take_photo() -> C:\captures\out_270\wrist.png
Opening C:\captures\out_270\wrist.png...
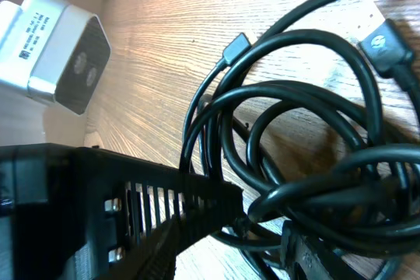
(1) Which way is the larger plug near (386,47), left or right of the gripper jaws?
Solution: Right
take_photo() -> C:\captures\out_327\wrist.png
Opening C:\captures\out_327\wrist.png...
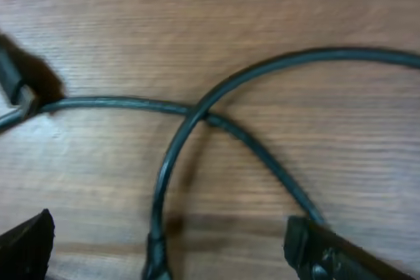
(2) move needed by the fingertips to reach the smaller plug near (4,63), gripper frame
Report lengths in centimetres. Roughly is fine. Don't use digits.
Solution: Eight centimetres to the left, five centimetres up, six centimetres forward
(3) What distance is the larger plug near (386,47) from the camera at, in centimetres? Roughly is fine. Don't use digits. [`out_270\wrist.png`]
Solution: Ten centimetres
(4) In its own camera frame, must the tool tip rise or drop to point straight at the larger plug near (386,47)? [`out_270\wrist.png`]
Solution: Up
